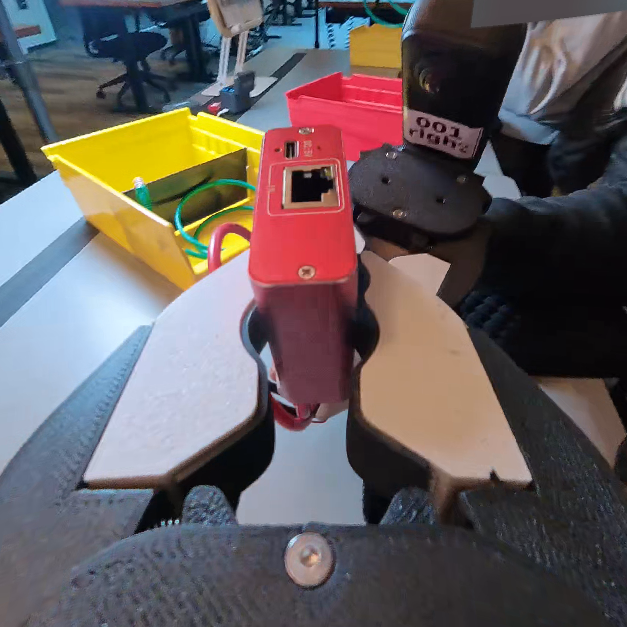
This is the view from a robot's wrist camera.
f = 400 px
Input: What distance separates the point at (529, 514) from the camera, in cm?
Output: 6 cm
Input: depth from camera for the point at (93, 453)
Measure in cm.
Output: 7 cm
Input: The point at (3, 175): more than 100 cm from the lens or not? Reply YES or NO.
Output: YES
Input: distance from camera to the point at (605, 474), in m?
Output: 0.07 m
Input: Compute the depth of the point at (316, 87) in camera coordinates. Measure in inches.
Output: 31 in
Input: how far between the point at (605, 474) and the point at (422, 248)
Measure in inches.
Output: 6 in
